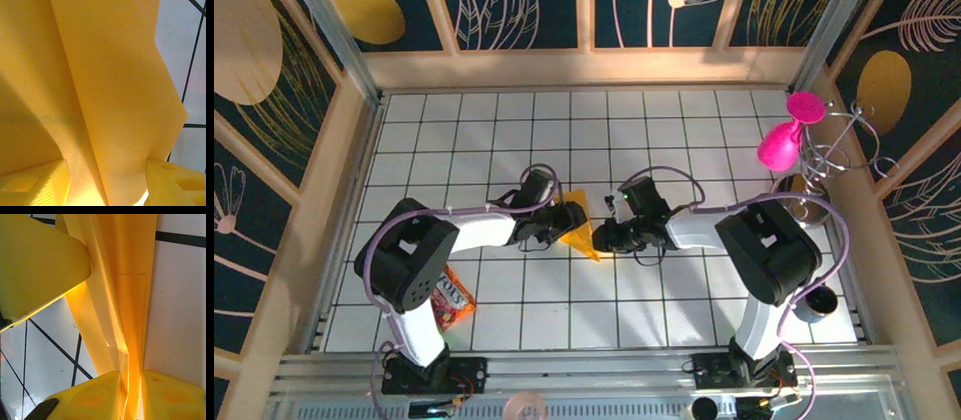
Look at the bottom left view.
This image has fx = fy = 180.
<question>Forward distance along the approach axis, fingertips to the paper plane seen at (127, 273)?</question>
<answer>22 millimeters.</answer>
